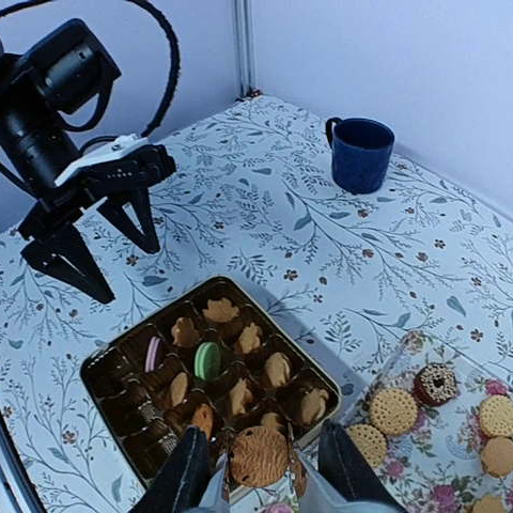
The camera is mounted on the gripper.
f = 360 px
Gripper needs to go left or right to reach the golden flower cookie seen at x=371, y=442?
=> right
For alignment with the ridged yellow-brown cookie seen at x=392, y=406, would you move the gripper left or right?
=> right
Robot, how far up or down in your own frame do you need to shift to line up with the golden flower cookie seen at x=371, y=442? A rough figure will do.
=> down by 189 mm
What's the along-axis gap between the gripper tips and the ridged yellow-brown cookie seen at x=392, y=406? A rough figure will do.
=> 155 mm
After a 200 mm push forward along its pointing axis, is the end effector still shy of the golden flower cookie seen at x=371, y=442?
=> no
